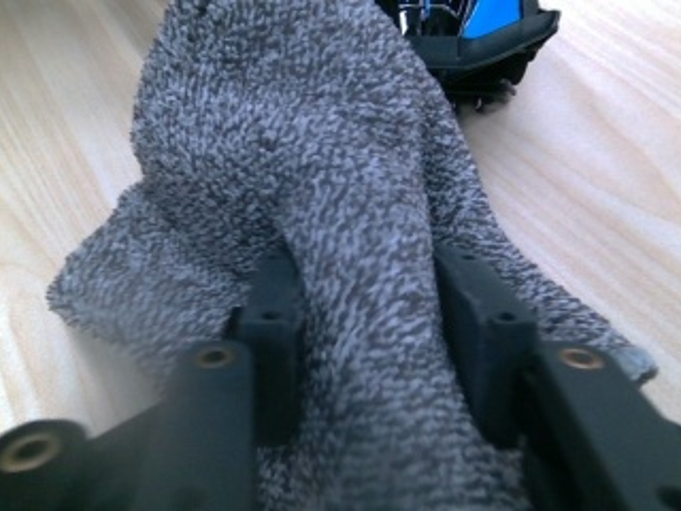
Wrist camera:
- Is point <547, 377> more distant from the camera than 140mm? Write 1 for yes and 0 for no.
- 0
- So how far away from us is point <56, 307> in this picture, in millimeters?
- 104mm.
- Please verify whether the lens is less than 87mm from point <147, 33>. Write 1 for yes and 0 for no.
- 0
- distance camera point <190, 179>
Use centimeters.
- 9.6cm.
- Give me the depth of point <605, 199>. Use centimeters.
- 13.6cm.
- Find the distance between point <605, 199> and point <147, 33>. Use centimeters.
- 17.6cm.
